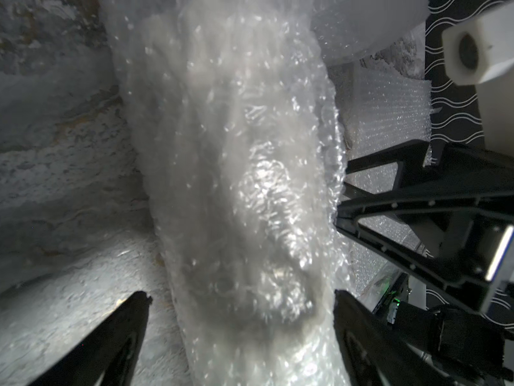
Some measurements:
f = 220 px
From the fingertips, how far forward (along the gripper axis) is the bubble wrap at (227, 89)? 18 mm.
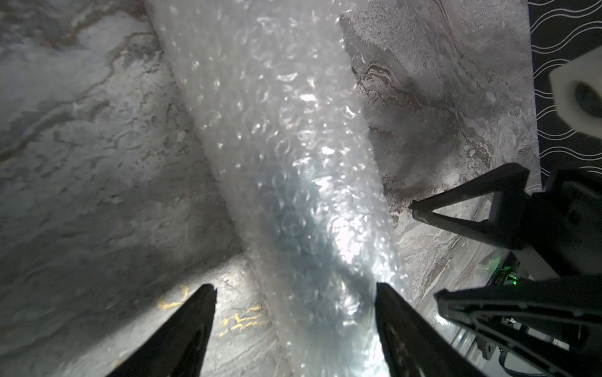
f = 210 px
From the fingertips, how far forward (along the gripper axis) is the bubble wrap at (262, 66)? 28 mm.
